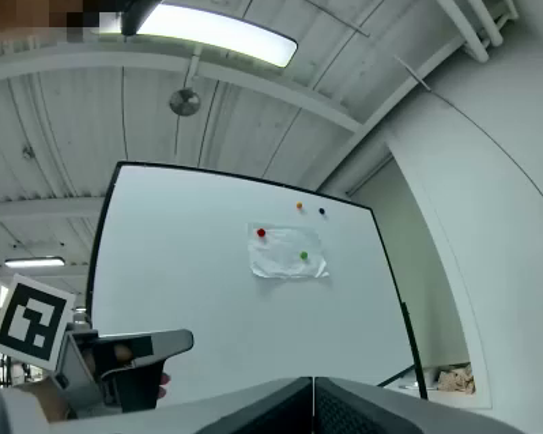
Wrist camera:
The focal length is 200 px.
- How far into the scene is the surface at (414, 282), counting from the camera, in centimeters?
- Estimated at 143.9 centimeters.
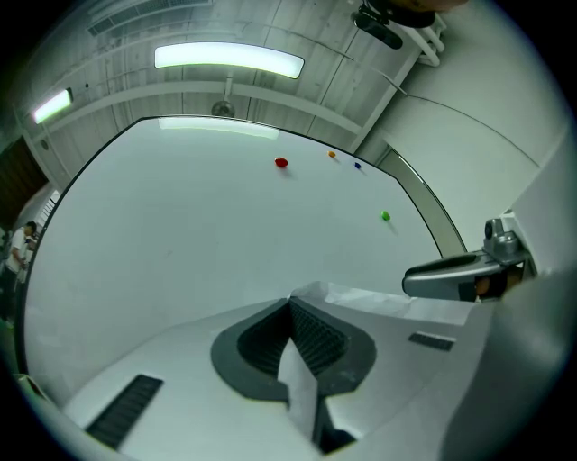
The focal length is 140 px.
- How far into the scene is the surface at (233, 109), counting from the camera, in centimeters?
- Estimated at 83.0 centimeters.
